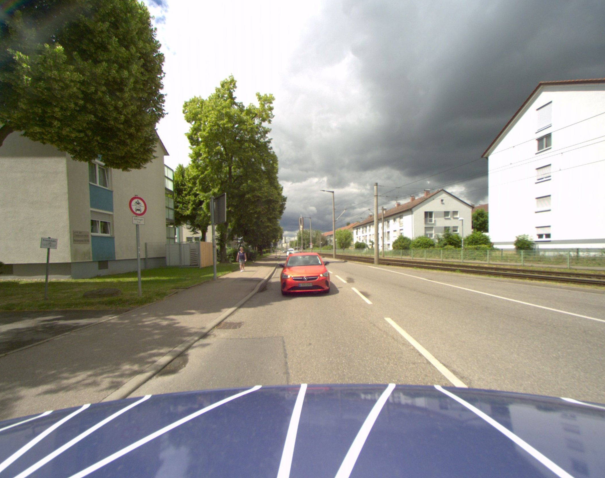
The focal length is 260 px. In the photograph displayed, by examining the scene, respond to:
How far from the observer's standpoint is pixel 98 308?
7106 millimetres

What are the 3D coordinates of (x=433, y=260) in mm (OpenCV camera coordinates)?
(13547, 2268, 26528)

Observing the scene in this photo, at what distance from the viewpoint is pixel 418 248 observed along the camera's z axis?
33993 millimetres

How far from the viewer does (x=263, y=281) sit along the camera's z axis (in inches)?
507

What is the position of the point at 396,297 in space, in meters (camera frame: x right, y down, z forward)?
(3.12, 1.94, 8.44)

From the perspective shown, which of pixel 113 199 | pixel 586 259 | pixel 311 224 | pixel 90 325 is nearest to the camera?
pixel 90 325

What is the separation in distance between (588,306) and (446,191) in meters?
45.6

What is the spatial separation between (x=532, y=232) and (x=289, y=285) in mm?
27716

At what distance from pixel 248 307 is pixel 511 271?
52.6ft

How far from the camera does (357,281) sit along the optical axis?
41.3 ft

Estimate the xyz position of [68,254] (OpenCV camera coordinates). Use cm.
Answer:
(-1065, 72, 1196)

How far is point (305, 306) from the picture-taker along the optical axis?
7.84m

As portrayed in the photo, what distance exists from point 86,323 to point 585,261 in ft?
84.1

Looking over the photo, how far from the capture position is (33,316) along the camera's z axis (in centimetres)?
667

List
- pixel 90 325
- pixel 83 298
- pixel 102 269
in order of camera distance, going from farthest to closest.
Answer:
pixel 102 269, pixel 83 298, pixel 90 325

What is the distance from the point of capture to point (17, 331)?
5481 mm

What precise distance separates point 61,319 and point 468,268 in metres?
21.3

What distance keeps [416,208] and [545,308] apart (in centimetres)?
4304

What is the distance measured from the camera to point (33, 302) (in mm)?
7821

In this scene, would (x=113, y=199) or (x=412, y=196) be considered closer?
(x=113, y=199)

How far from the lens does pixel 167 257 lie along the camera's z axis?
63.1 ft

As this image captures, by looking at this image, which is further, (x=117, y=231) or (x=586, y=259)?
(x=586, y=259)
